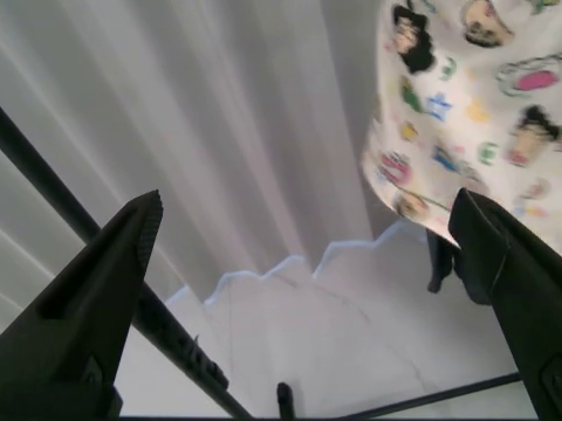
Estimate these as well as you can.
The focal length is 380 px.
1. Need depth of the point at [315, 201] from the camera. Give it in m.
roughly 1.244 metres
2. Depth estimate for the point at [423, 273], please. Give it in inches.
roughly 47.4 inches
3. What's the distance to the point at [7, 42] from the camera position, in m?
roughly 0.786 metres
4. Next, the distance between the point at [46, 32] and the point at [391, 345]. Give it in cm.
roughly 115.4 centimetres
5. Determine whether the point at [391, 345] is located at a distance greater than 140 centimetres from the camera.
no
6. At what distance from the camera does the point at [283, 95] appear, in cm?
roughly 98.9 centimetres
